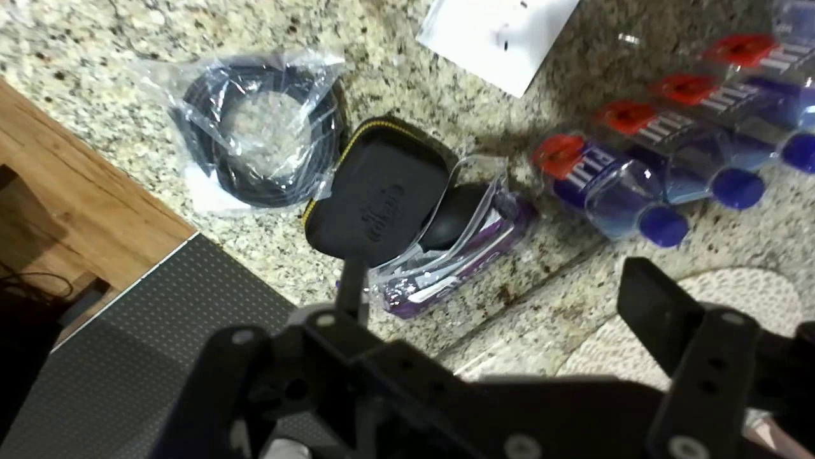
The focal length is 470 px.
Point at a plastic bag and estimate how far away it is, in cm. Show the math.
Pixel: (250, 104)
Edge pixels: (239, 56), (250, 209)
Apparent size = sqrt((250 - 239)^2 + (209 - 56)^2) = 153 px
Actual size: about 13.2 cm
Distance = focal length * actual size / apparent size = 470 * 13.2 / 153 = 40.5 cm
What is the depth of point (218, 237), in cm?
46.5
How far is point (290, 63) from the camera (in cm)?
36.6
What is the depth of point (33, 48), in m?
0.352
